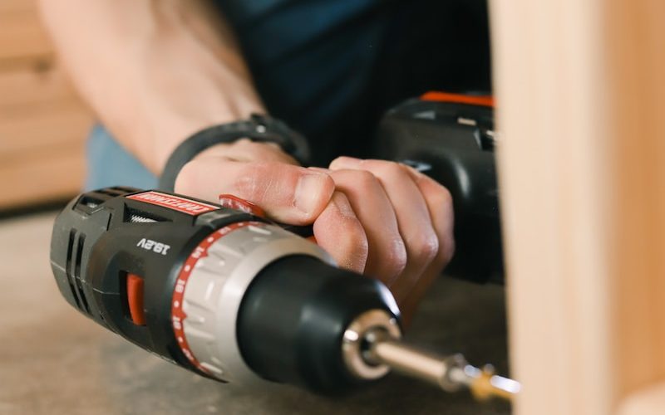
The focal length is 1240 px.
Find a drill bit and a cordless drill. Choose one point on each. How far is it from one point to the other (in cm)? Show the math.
Drill bit: at (438, 368), depth ≈ 51.0 cm
Cordless drill: at (237, 296), depth ≈ 57.4 cm
Difference in the image plane ≈ 9.1 cm
Depth difference = 57.4 - 51.0 = 6.4 cm
Total distance = √(difference in the image plane² + depth difference²) = √(9.1² + 6.4²) = 11.1 cm
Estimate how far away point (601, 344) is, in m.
0.499
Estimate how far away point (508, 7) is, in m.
0.500
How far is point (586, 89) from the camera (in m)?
0.488
